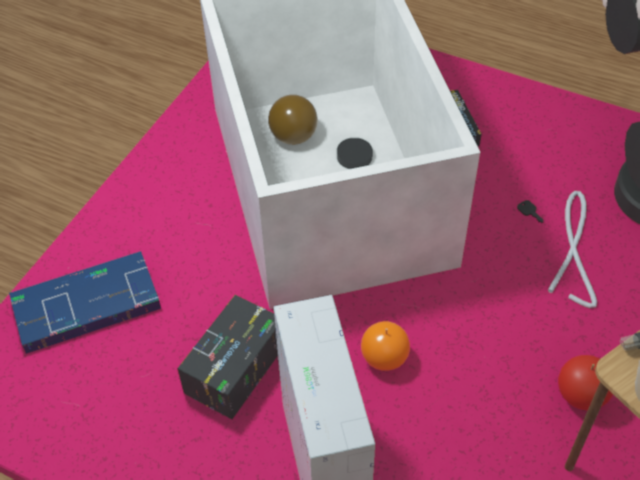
Work out how far the box located at (83, 301) is from the camera's viewpoint. No need to be exact. 1.2 metres from the camera.
What is the depth value of the ball located at (292, 119)? No need to be exact. It's roughly 1.4 metres from the lens.
Let me know the depth of the key located at (529, 210). No need to be exact. Somewhere near 1.3 metres.
Could you check if the cap located at (354, 153) is closer to the camera than 0.6 metres? No.
Say how far the ball located at (292, 119) is from the key located at (529, 210). No need to be exact. Roughly 0.4 metres.
Depth estimate for pixel (554, 265), please. No need to be exact. Maybe 1.3 metres.
I'd like the distance from the camera to pixel (105, 42). No need to be exact. The camera is 2.8 metres from pixel (105, 42).
Tell me how much more distant pixel (195, 49) is than pixel (98, 287). No need to be exact. 1.5 metres, approximately.
